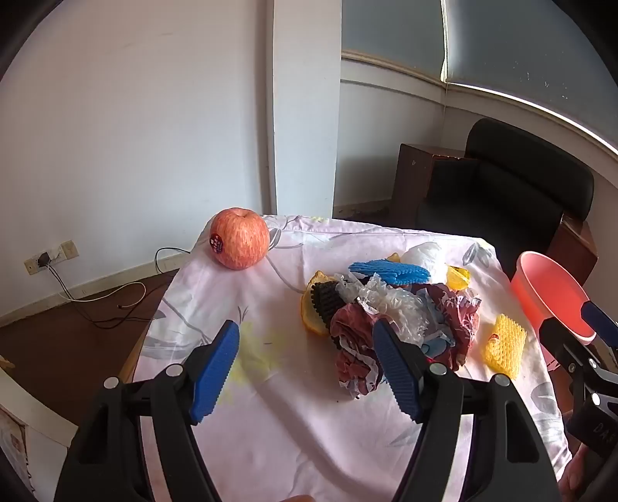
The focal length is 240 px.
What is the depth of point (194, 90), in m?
0.64
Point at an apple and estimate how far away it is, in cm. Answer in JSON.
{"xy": [239, 232], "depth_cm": 27.7}
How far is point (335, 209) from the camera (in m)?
1.39
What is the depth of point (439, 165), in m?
0.79
